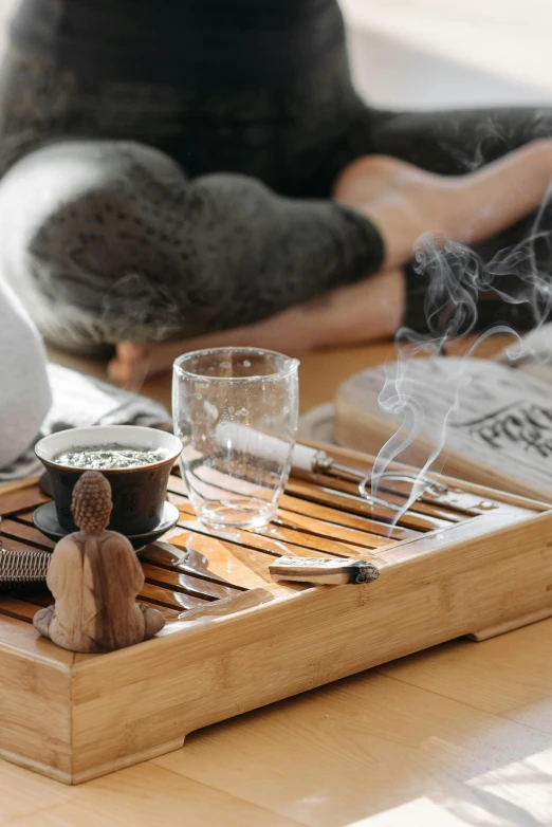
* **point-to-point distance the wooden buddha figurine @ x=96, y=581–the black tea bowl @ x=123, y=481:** 11.0 cm
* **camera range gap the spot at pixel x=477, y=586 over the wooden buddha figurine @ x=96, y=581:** 17.3 cm
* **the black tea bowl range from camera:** 112.8 cm
